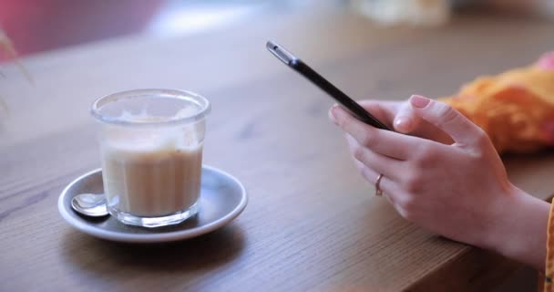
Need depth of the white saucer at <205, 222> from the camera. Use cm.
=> 70.5 centimeters.
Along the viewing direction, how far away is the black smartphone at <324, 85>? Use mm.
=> 664 millimeters.
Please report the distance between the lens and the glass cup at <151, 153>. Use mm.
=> 674 millimeters.
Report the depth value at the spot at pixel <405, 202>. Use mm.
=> 724 millimeters.
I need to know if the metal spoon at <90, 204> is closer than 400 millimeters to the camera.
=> No.
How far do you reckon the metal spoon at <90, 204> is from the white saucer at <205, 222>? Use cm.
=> 9.1 centimeters.
